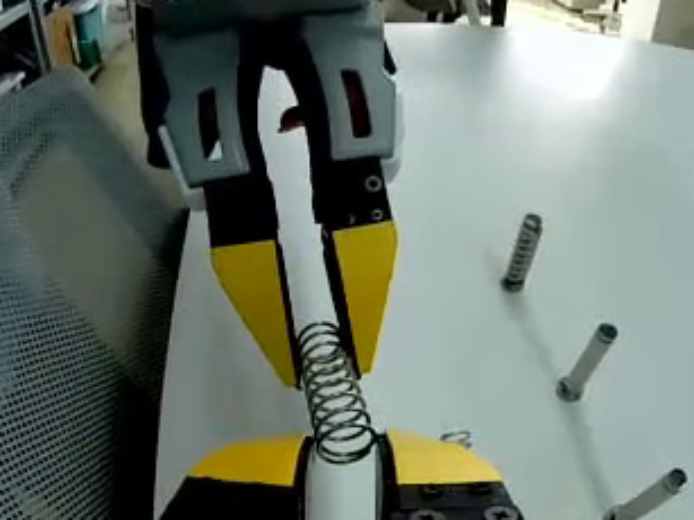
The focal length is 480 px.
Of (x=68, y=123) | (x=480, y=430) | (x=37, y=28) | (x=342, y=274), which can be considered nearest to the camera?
(x=342, y=274)

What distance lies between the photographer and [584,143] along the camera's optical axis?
471mm

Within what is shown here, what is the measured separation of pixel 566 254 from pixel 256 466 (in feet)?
1.04

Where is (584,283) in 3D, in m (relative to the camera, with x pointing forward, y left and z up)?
(0.321, -0.173, -0.021)

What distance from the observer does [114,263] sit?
1.001 ft

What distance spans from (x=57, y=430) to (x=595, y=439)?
0.964 ft

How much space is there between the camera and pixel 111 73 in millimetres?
2575

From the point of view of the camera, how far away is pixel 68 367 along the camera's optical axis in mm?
239

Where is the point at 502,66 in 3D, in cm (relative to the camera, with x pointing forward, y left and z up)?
(62.3, -22.7, 27.2)

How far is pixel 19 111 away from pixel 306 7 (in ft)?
0.72

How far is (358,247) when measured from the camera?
0.15m

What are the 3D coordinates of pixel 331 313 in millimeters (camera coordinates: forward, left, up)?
(303, 10, -34)

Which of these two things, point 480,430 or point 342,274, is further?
point 480,430

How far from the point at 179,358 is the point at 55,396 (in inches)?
3.13

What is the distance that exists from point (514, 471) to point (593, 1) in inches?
191.09

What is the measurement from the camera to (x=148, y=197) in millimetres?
355

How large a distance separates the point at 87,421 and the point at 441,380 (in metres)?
0.20

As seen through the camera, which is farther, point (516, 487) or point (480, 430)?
point (480, 430)

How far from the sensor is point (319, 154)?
15.8 centimetres

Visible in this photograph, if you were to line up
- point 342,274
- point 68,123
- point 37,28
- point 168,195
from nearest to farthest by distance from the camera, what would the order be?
point 342,274
point 68,123
point 168,195
point 37,28

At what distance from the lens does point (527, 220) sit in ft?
0.93

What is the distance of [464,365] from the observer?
276 millimetres

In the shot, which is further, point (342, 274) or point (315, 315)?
point (315, 315)
